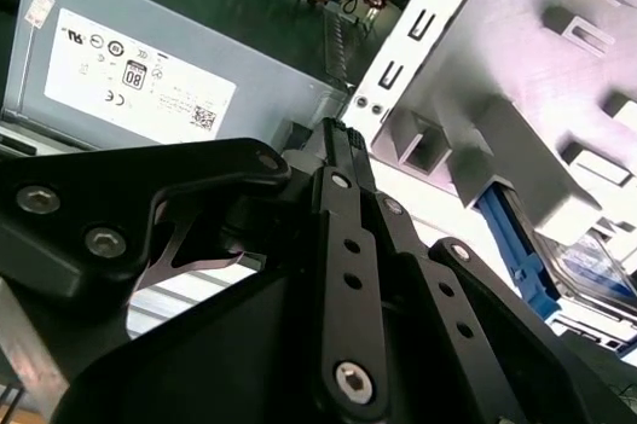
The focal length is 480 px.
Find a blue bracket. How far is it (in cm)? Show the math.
Location: (523, 262)
Endpoints: (504, 260), (530, 247)
Size in pixels = sqrt((530 - 504)^2 + (260 - 247)^2) = 29 px
Physical size ≈ 1.9 cm
Distance from the camera = focal length * physical size / size in pixels = 480 * 1.9 / 29 = 31.4 cm
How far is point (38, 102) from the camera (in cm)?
21.5
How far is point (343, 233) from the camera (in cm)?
9.6
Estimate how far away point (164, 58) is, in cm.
20.3
